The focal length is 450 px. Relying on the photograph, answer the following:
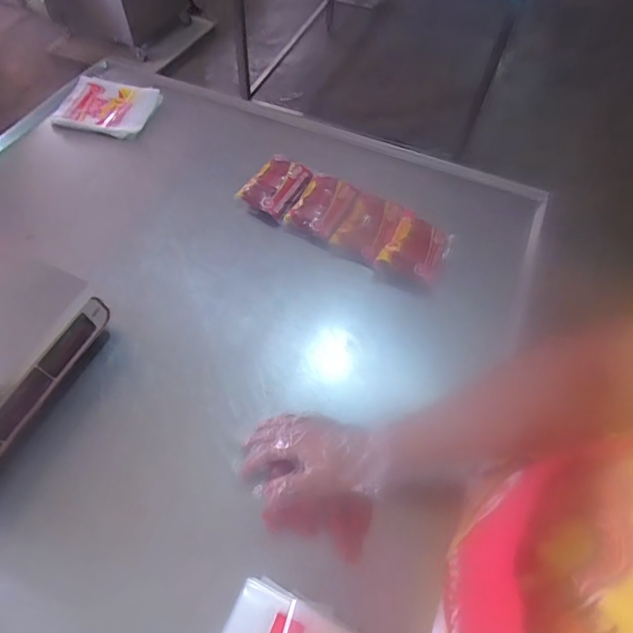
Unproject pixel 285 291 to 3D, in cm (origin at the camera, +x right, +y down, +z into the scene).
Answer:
(-5.3, -4.1, 76.5)

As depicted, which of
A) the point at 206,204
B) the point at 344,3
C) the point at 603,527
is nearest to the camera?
the point at 603,527

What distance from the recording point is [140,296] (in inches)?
29.65

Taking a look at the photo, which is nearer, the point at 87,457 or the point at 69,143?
the point at 87,457

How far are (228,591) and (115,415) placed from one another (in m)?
0.29

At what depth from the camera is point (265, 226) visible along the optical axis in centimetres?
84.1

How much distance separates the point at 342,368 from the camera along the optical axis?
702 millimetres

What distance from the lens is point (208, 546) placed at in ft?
2.02

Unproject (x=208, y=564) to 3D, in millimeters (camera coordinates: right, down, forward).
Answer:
(-144, 332, 607)

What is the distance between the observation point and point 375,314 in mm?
735

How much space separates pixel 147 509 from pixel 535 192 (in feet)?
2.89

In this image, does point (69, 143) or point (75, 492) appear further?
point (69, 143)

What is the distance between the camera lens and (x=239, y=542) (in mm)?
623

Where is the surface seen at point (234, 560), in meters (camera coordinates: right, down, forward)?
(-0.111, 0.330, 0.613)

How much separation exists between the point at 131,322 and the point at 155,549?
1.109ft

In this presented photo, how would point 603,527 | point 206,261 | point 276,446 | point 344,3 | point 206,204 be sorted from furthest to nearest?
point 344,3, point 206,204, point 206,261, point 276,446, point 603,527

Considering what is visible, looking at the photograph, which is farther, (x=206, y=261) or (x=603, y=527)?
(x=206, y=261)

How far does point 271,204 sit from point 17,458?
557mm

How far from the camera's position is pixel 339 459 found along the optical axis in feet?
1.75

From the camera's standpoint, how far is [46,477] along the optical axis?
1.975 feet

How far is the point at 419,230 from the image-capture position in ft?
2.57

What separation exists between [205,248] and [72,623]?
0.56m

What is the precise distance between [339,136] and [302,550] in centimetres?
78.2
